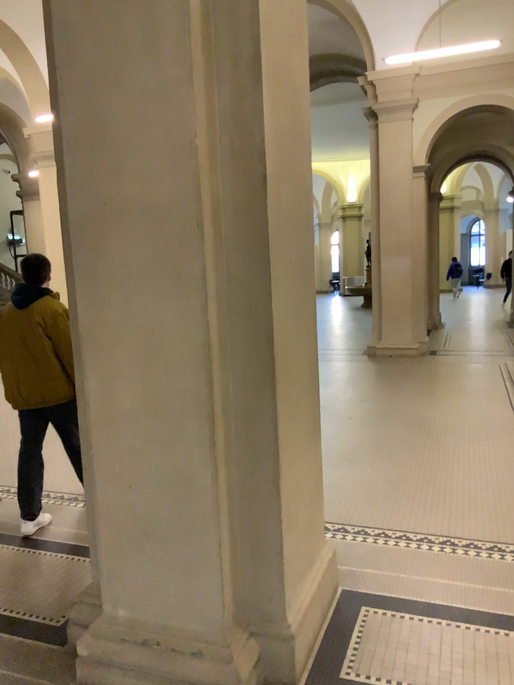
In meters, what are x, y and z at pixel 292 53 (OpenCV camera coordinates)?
(0.15, -1.15, 2.32)

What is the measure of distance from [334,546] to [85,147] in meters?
2.44

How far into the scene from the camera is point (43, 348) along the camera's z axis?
3570 mm

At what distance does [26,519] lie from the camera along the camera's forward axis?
3.68 m

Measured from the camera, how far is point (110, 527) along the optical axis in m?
2.23

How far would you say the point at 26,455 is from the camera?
364cm

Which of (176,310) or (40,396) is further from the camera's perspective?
(40,396)

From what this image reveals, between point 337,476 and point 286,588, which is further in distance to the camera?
point 337,476

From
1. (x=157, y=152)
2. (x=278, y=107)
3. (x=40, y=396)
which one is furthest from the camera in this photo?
(x=40, y=396)

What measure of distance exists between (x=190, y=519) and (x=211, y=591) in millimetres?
282

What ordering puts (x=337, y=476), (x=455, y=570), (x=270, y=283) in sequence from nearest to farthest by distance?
(x=270, y=283) → (x=455, y=570) → (x=337, y=476)

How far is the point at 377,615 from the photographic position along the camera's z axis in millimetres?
2574

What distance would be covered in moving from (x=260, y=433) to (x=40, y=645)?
141 centimetres

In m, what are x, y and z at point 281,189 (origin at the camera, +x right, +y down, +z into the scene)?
(0.10, -0.58, 2.26)

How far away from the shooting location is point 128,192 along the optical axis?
1.99 metres

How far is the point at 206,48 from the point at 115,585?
6.72 ft

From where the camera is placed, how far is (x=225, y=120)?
2041mm

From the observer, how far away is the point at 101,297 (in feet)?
6.84

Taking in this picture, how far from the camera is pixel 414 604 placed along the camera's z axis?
263 cm

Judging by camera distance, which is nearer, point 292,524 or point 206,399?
point 206,399

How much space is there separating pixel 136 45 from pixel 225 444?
1.42 metres

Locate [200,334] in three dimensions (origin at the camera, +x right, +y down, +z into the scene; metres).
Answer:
(-0.20, 0.00, 2.01)

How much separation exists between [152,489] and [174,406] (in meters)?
0.35
